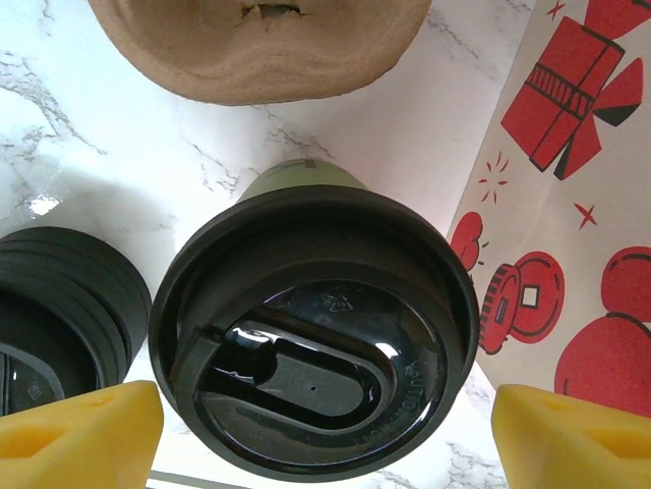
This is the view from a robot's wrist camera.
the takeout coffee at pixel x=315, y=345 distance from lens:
0.089m
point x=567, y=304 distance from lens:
0.130m
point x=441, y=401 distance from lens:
0.102m
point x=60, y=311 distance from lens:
0.154m
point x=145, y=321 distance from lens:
0.213m
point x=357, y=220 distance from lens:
0.092m
